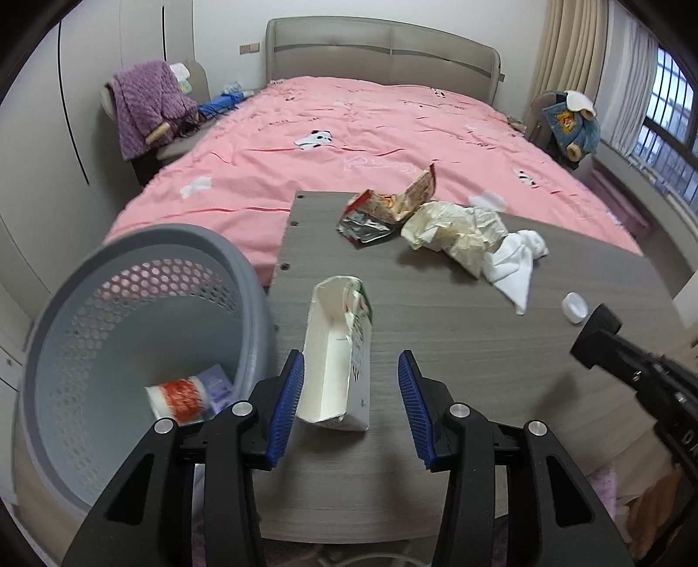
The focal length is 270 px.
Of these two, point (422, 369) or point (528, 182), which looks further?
point (528, 182)

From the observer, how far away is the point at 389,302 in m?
0.20

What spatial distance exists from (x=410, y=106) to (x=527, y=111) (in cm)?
192.2

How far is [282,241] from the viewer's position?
0.766ft

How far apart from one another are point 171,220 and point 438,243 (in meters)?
0.42

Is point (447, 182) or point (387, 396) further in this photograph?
point (447, 182)

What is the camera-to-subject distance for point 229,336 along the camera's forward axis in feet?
0.95

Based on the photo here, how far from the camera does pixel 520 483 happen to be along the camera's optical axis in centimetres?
5.1

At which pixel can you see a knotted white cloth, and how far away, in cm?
[515, 261], 23.1 cm

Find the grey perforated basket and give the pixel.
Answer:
(144, 271)

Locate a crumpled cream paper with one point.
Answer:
(453, 230)

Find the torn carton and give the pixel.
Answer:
(338,353)

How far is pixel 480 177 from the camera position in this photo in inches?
19.24

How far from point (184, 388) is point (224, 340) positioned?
0.10 metres

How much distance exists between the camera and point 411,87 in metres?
1.43

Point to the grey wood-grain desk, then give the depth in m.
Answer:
(458, 340), 0.183 m

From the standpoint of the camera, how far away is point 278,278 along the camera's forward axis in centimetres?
20.7

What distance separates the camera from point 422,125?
2.417ft

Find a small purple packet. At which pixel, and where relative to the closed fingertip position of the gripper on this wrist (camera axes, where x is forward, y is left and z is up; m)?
(217,384), offset (0.205, 0.189, -0.088)

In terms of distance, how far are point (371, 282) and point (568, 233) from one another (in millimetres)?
335

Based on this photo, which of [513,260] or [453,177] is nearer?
[513,260]

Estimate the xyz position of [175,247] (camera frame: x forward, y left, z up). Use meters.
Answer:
(0.212, 0.166, 0.048)

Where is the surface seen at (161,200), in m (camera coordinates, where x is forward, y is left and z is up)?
(0.419, 0.385, 0.197)
